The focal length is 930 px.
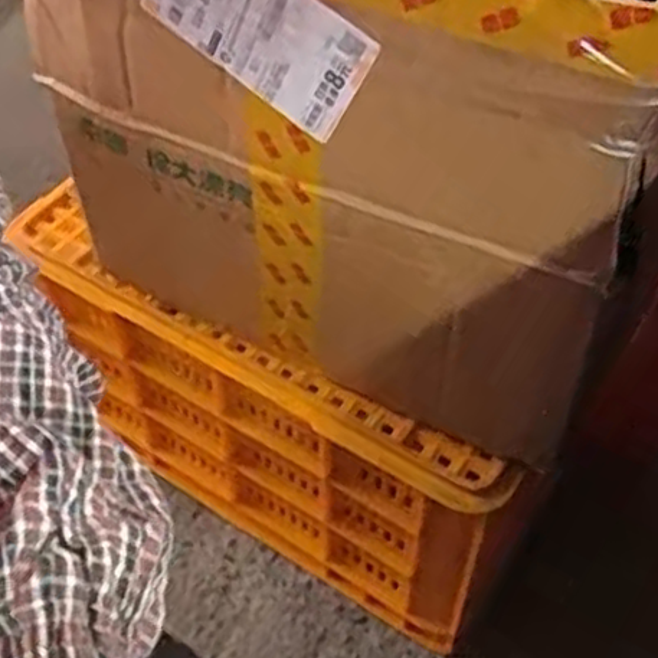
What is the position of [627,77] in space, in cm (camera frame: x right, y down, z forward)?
(13.0, -11.0, 40.8)

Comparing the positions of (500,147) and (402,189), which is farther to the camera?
(402,189)

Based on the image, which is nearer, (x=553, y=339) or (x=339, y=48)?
(x=339, y=48)

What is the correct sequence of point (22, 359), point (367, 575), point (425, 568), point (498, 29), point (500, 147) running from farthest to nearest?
point (367, 575) → point (425, 568) → point (500, 147) → point (498, 29) → point (22, 359)

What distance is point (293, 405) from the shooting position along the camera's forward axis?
0.694 metres

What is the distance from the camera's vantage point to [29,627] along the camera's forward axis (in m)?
0.226

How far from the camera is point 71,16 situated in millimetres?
560

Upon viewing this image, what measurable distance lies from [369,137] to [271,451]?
14.27 inches

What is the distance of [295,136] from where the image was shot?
522 millimetres

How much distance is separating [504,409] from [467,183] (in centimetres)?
21.4

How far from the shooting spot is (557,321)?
0.561m

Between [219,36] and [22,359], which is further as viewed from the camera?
[219,36]

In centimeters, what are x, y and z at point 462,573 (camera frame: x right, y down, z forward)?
(10.2, 18.6, 72.0)

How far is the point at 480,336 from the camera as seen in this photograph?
0.611 metres

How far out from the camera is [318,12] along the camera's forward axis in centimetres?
46.0

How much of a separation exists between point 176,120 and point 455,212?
0.183 meters

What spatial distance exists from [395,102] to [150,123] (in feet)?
0.569

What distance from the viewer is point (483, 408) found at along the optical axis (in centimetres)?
66.6

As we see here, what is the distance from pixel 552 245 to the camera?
0.490 metres

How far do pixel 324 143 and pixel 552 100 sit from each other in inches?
5.33

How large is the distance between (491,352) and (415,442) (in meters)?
0.097

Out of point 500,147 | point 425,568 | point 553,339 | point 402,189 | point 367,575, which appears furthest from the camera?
point 367,575

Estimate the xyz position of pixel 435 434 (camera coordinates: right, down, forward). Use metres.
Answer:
(0.076, 0.075, 0.675)
